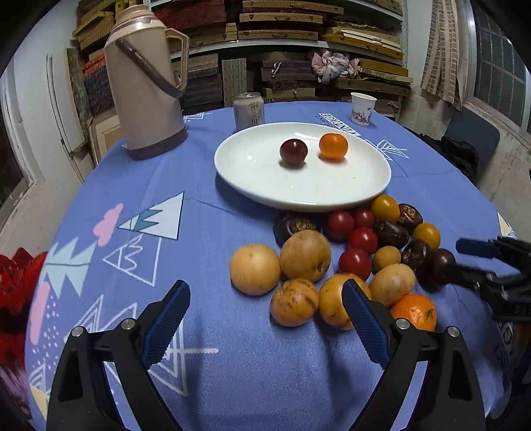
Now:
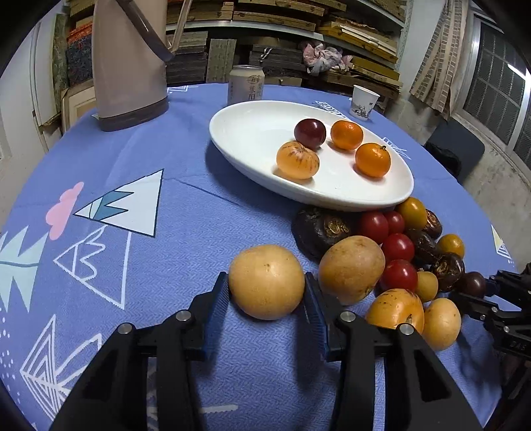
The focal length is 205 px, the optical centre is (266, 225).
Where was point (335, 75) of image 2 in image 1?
[346, 81]
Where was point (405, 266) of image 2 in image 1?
[358, 254]
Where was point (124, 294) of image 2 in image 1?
[155, 277]
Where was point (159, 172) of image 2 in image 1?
[181, 194]
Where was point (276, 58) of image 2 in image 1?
[287, 71]
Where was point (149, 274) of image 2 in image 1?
[173, 264]
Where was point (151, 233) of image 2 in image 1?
[175, 237]
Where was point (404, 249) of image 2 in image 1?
[367, 240]
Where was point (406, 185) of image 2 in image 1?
[379, 184]
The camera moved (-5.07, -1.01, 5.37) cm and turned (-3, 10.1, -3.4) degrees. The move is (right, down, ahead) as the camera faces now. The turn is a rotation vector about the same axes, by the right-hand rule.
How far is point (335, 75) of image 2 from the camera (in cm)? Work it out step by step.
Match in image 1: (346, 81)
Lens distortion: too large to triangulate
Depth ≈ 102.6 cm
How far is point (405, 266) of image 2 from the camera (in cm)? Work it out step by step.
Match in image 1: (358, 254)
Lens distortion: too large to triangulate
Depth ≈ 12.0 cm
